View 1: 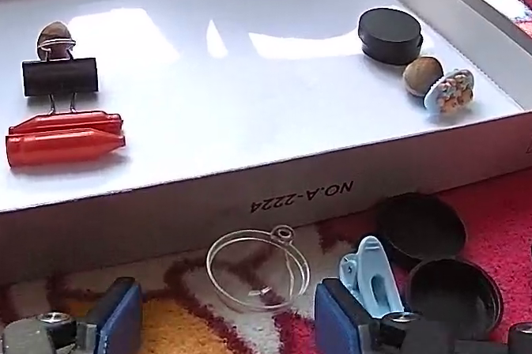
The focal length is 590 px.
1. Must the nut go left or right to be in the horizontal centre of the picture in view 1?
right
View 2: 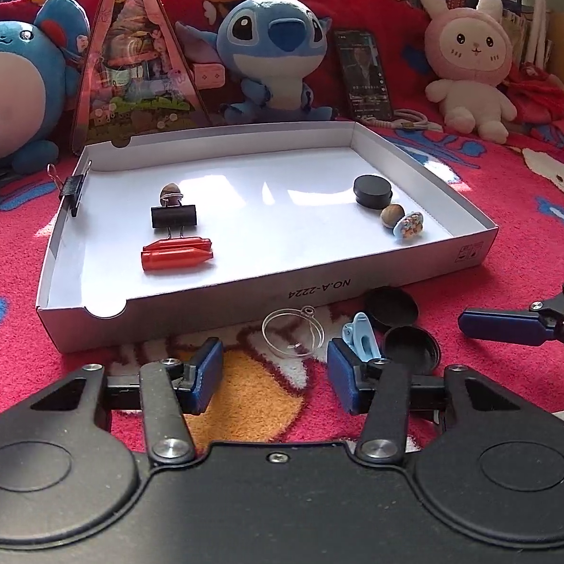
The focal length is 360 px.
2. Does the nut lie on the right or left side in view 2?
left
